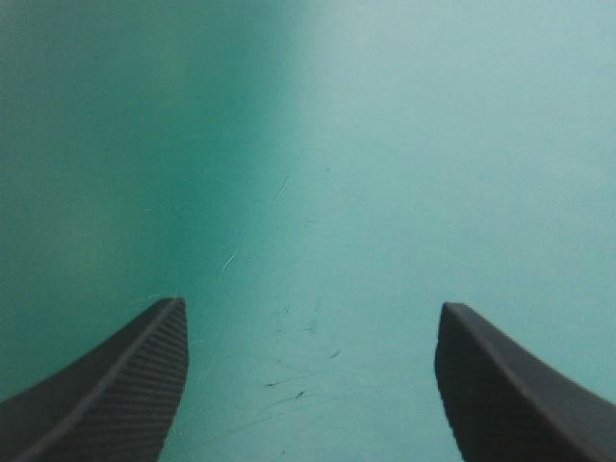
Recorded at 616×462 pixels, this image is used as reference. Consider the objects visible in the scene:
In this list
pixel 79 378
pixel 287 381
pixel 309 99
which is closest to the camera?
pixel 79 378

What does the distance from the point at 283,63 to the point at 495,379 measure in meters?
0.444

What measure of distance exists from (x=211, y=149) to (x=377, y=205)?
15.5cm

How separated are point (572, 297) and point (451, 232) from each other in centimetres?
8.9

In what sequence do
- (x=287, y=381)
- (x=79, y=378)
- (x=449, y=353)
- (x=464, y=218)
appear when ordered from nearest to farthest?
(x=79, y=378)
(x=449, y=353)
(x=287, y=381)
(x=464, y=218)

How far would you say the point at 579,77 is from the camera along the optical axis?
464mm

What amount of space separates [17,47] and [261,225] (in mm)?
362

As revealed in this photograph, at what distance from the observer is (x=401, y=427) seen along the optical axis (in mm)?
281

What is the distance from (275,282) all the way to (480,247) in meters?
0.153

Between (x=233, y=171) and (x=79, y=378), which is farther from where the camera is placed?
(x=233, y=171)

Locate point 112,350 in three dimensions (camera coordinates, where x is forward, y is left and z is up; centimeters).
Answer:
(9.1, 3.7, -2.7)

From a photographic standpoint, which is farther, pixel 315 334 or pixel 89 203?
pixel 89 203

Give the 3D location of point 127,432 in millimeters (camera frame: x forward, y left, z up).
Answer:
(88, 33, -41)

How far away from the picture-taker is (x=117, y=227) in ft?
1.217

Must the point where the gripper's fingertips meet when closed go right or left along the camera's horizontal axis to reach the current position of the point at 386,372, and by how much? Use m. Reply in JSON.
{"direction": "right", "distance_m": 0.049}

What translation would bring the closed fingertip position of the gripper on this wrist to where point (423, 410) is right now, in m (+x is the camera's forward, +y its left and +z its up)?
(0.164, -0.069, -0.089)

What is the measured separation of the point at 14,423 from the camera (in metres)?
0.067

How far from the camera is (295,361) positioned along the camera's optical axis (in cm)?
30.6

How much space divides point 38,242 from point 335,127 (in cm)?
25.9

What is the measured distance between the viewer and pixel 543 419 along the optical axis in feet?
0.236

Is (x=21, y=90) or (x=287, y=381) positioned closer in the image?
(x=287, y=381)

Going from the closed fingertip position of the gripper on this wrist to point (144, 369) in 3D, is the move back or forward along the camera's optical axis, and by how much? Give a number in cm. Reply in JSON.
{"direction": "back", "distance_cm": 2.8}

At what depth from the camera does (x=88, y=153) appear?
419mm

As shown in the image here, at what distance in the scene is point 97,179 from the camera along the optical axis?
0.401 m

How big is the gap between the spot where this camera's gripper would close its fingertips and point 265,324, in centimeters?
20.6

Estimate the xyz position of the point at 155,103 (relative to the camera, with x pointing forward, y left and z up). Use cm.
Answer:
(45.7, 14.5, 10.1)

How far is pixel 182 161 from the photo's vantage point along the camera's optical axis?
41.2 centimetres
